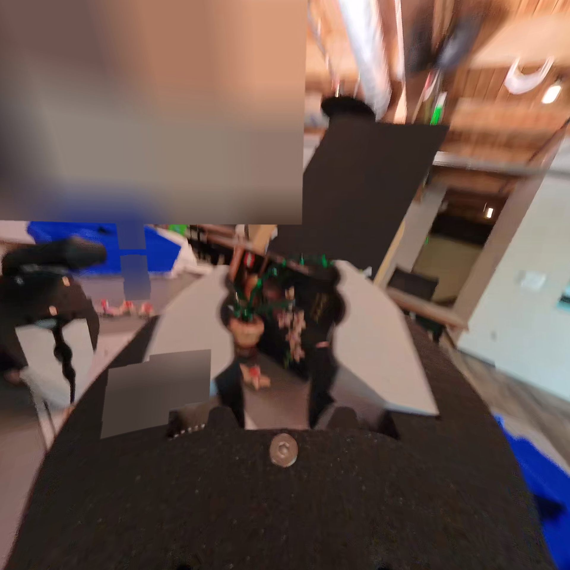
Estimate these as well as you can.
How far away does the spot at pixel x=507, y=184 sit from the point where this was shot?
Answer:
~15.5 feet
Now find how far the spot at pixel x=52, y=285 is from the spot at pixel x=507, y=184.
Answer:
~22.1 feet
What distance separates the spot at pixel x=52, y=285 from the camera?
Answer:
~0.9 feet
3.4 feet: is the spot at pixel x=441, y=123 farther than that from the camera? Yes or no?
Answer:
no
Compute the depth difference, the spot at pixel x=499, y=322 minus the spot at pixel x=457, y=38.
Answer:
~5.4 feet
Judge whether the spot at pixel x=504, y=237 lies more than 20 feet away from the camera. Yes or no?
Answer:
no
